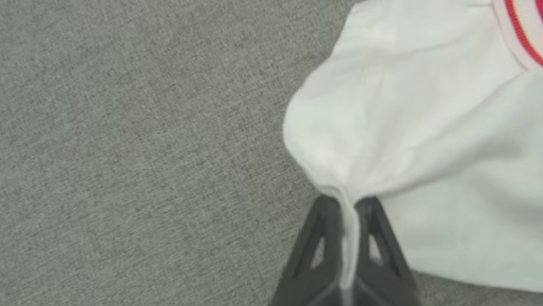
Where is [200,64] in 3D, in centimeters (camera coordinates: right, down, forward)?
(-2.8, -3.6, 19.7)

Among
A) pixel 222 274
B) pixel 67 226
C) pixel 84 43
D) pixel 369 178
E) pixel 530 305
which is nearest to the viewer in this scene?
pixel 369 178

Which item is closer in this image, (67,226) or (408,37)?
(408,37)

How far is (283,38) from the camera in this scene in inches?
7.50

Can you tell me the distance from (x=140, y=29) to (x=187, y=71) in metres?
0.031

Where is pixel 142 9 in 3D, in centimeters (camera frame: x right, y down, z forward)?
(-5.5, -6.2, 21.3)

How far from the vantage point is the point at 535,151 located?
116mm

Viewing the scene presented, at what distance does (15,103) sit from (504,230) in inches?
8.10

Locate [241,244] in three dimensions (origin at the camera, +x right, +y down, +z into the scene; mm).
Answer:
(-11, 34, 173)

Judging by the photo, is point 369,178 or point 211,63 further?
point 211,63

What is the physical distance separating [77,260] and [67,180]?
0.110 ft

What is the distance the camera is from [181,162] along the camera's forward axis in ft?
0.616

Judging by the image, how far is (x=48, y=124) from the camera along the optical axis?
209mm

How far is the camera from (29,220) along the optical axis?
199mm

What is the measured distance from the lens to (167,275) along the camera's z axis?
178 mm

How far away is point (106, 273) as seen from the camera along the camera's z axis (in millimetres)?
184

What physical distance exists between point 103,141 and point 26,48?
0.211 feet

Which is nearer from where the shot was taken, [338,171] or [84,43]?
[338,171]

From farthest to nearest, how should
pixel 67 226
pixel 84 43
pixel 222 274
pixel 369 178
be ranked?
pixel 84 43 → pixel 67 226 → pixel 222 274 → pixel 369 178

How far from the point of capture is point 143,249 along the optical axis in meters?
0.183

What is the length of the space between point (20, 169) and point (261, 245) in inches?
4.37

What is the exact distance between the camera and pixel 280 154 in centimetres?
17.8

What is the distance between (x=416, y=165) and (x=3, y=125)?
18.6 cm
